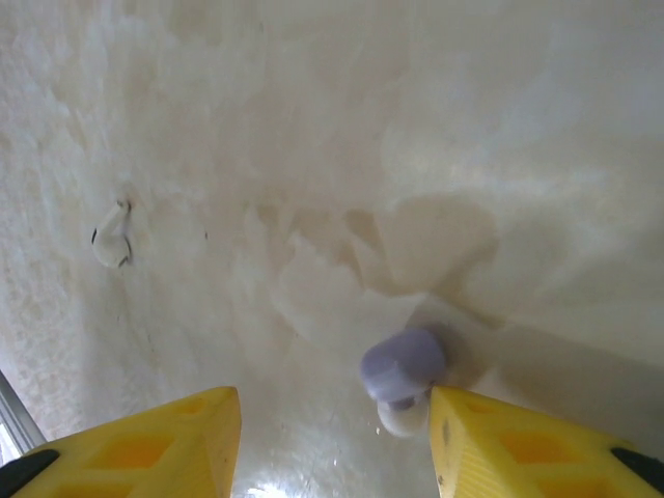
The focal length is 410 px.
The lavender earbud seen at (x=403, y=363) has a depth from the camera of 9.4 centimetres.
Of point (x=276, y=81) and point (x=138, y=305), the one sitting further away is point (x=138, y=305).
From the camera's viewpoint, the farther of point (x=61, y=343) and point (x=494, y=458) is point (x=61, y=343).
